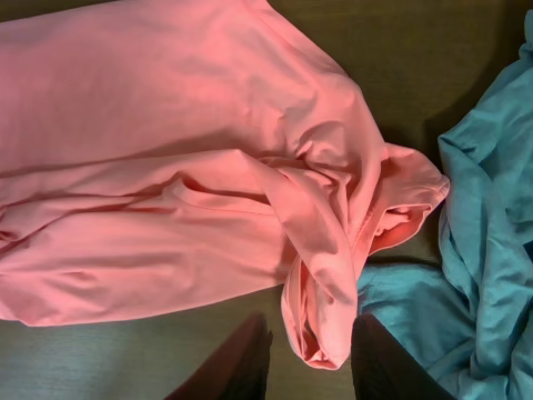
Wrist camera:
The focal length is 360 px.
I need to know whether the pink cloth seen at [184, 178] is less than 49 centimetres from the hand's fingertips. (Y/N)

Y

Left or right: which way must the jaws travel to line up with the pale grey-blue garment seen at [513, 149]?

Right

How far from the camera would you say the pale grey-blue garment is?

30.7 centimetres

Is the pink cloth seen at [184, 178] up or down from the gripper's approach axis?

Down

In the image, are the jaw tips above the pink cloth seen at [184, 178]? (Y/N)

N

